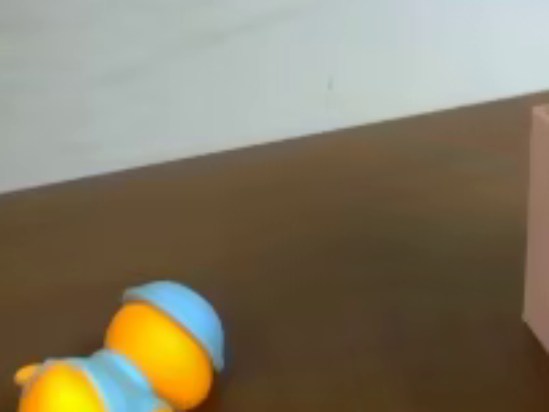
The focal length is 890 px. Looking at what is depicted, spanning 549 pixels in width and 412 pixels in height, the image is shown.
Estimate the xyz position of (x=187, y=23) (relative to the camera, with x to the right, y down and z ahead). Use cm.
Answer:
(-5.9, -12.0, 59.4)

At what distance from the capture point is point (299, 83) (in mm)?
626

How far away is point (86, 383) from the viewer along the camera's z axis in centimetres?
32.7

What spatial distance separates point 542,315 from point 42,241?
302mm

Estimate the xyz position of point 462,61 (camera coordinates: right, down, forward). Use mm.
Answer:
(127, -99, 641)

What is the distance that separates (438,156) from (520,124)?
0.068 m

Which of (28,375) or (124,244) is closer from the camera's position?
(28,375)

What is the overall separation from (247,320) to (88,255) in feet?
0.427

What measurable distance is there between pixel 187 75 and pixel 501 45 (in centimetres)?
21.8

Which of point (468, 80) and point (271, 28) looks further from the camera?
point (468, 80)

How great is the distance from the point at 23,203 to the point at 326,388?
0.300 metres

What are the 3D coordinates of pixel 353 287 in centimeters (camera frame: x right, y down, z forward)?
(3.9, 4.2, 45.7)

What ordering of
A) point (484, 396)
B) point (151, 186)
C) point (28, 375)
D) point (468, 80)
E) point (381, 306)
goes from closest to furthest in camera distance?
point (28, 375) < point (484, 396) < point (381, 306) < point (151, 186) < point (468, 80)

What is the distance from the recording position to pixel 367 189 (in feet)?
1.817

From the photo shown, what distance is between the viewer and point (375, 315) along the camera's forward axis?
1.425 ft

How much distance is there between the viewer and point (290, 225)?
0.526 m

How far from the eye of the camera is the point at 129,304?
1.248 feet

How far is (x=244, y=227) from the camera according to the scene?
1.735ft

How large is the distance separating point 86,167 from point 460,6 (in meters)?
0.277

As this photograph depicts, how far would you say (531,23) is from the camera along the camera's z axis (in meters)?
0.639

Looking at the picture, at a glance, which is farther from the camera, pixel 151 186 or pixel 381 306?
pixel 151 186

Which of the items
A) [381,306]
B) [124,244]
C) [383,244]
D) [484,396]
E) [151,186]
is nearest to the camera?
[484,396]

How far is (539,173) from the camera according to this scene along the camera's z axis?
0.365 metres
